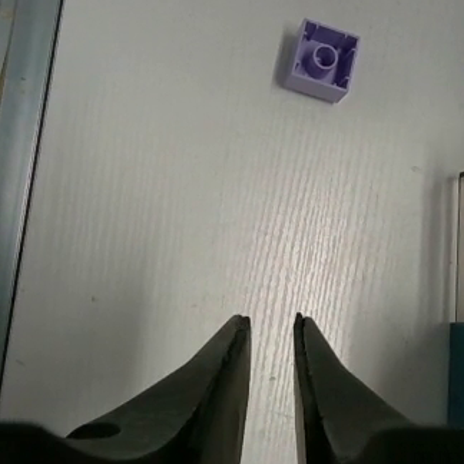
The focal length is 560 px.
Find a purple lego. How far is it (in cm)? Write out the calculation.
Position in the image: (318, 72)
Edges: (313, 95), (333, 29)
Apparent size = √((333 − 313)² + (95 − 29)²) = 69 px
True size ≈ 3.5 cm
Distance from the camera = focal length × true size / apparent size = 560 × 3.5 / 69 = 28.4 cm
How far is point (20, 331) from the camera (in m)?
0.277
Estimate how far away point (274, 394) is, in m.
0.304
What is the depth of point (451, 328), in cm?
32.2
